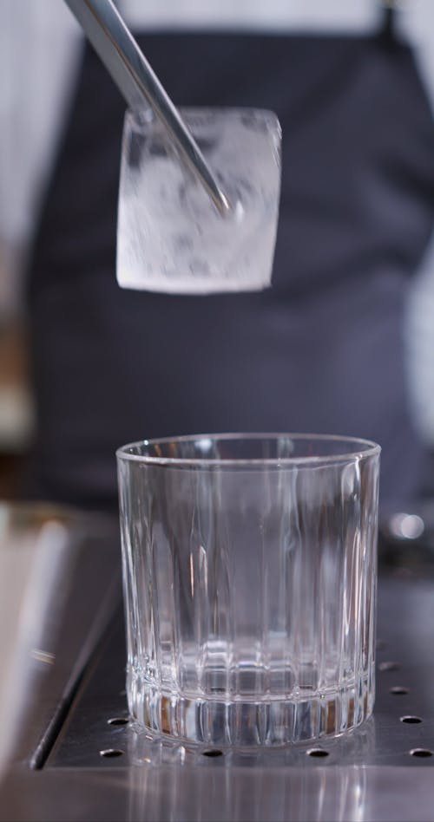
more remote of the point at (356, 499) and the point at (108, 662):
point at (108, 662)
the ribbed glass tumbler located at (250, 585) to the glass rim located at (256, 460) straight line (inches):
1.5
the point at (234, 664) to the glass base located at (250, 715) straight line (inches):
0.7
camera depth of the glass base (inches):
20.2
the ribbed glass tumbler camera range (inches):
20.4
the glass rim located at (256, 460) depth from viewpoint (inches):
20.7
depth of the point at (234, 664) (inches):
20.6
